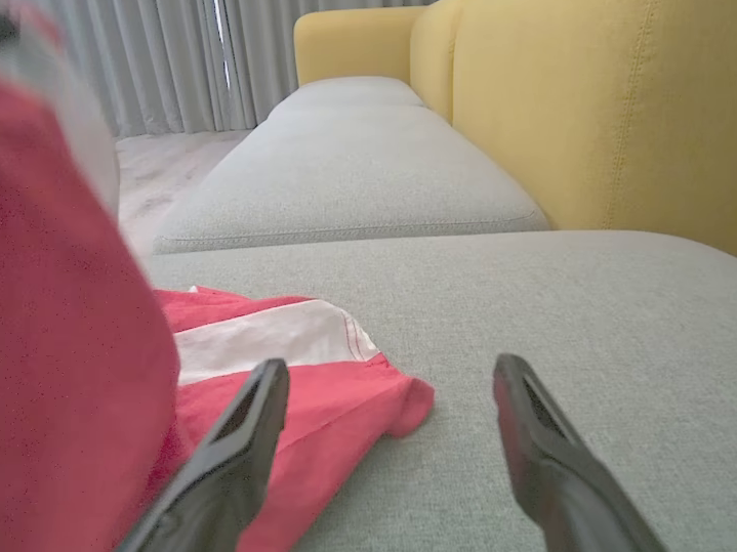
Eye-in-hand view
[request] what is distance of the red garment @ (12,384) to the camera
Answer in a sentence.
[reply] From the lens, the red garment @ (12,384) is about 6.0 in away.
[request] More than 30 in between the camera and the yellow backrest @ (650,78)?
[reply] no
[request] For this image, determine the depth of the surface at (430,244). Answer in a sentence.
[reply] The surface at (430,244) is at a depth of 19.3 in.
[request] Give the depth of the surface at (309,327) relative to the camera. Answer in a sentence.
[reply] The surface at (309,327) has a depth from the camera of 10.9 in.
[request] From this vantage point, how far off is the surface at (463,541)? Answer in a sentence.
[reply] The camera is separated from the surface at (463,541) by 7.6 in.
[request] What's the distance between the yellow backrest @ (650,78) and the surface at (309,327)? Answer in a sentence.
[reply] The straight-line distance between the yellow backrest @ (650,78) and the surface at (309,327) is 20.3 in.
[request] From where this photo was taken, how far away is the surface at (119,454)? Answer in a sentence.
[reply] The distance between the camera and the surface at (119,454) comes out to 6.5 in.
